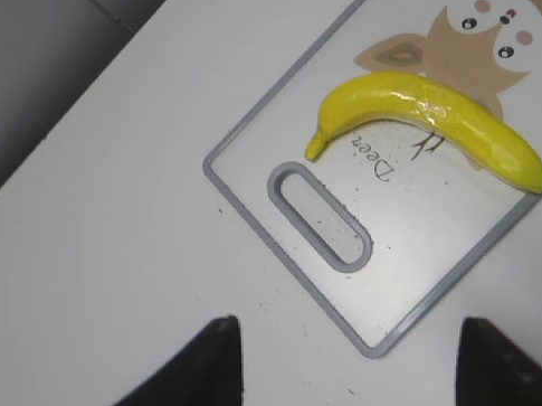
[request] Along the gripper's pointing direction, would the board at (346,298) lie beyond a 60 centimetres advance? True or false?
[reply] False
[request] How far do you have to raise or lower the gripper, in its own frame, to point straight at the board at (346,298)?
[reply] Down: 13.9 centimetres
